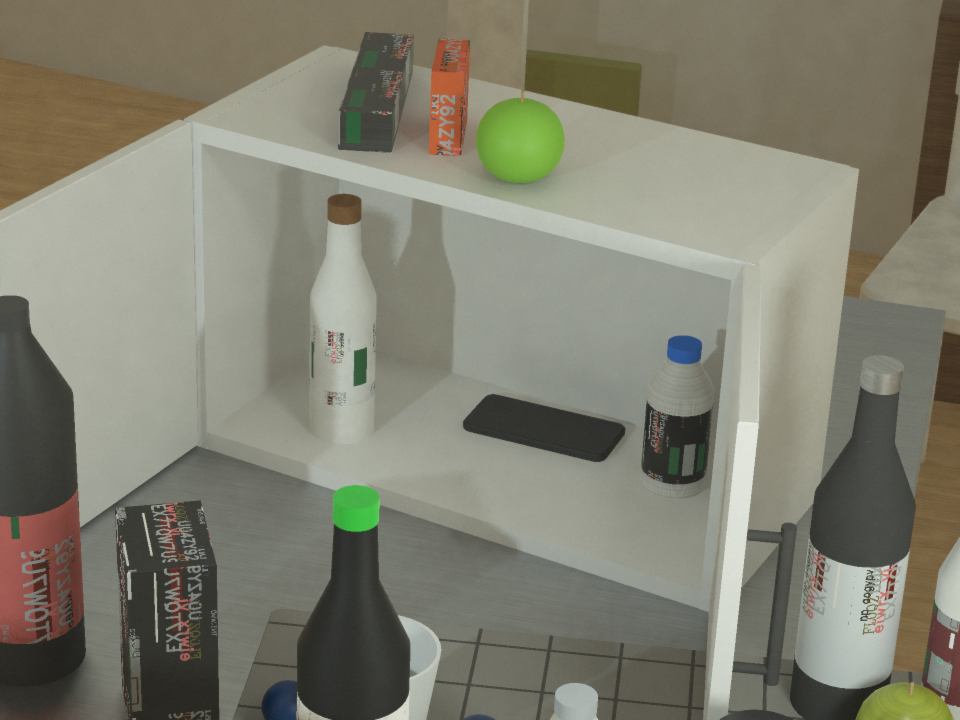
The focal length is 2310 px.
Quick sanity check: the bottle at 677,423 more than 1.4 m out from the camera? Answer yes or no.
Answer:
Yes.
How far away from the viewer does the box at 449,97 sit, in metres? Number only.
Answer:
1.93
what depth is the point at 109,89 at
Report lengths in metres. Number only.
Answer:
5.05
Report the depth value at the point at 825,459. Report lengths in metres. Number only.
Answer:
2.17
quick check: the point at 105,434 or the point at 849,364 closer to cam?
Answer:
point at 105,434
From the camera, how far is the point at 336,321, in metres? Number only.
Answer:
2.06
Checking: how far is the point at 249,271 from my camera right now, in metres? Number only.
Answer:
2.13
